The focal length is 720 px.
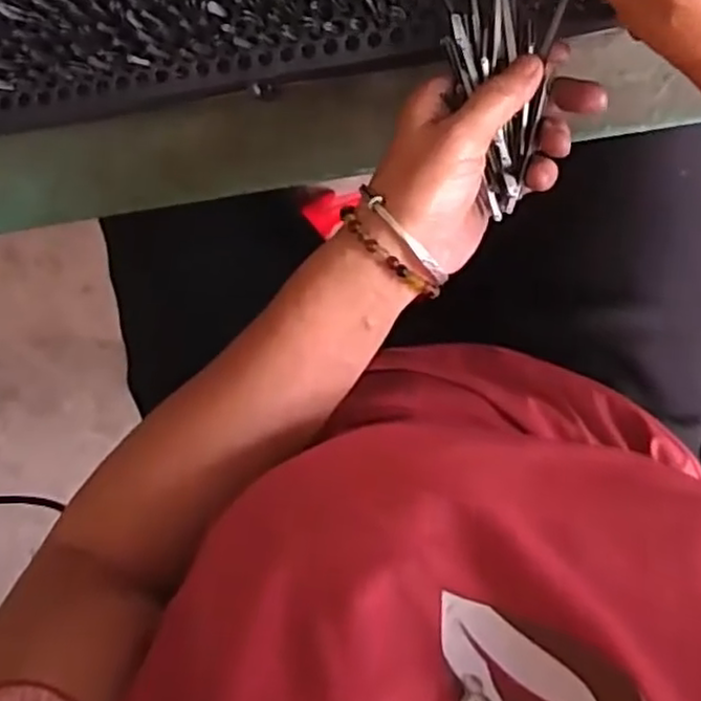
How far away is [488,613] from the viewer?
27.0 cm

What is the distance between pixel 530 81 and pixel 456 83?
3.5cm

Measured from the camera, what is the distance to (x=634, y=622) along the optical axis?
25.7cm

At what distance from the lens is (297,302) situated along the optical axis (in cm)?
33.4

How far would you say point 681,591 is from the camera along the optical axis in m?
0.27

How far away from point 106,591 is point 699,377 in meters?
0.36

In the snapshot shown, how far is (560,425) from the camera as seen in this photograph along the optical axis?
1.365 feet

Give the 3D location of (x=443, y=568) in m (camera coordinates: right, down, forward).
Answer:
(0.032, 0.070, 0.278)

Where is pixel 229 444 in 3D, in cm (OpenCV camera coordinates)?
(-5.6, 3.8, 34.6)

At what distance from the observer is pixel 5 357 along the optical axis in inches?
47.12

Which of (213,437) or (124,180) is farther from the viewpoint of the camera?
(124,180)

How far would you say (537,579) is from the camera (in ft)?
0.89

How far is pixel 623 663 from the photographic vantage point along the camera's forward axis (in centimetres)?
24.8

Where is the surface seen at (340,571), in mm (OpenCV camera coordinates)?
(-4, 71, 275)

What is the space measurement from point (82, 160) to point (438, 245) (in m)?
0.26

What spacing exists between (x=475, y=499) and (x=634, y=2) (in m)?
0.21

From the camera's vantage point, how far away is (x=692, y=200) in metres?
0.47

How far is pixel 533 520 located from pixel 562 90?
0.19 meters

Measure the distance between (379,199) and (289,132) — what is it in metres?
0.14
